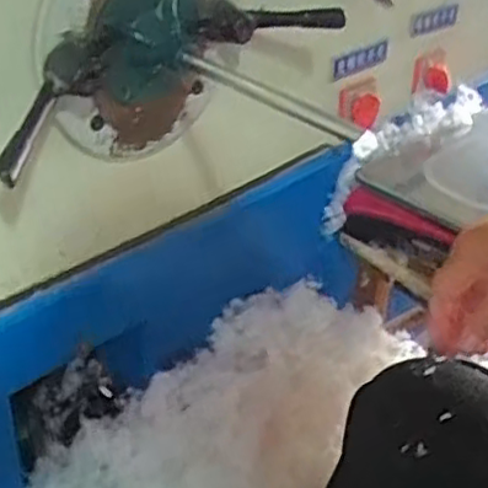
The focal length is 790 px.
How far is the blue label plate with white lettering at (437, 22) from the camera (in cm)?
97.8
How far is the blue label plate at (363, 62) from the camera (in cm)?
89.6
